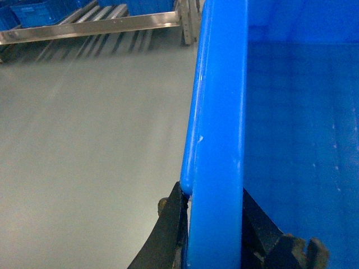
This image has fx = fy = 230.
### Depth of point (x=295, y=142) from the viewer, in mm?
228 mm or so.

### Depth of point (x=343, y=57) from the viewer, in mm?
253 mm or so.

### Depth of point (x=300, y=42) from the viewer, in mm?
266 mm or so.

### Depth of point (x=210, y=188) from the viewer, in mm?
67 mm or so.

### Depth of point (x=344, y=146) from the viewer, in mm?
223 mm or so.

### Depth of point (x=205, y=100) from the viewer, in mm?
74 mm or so.

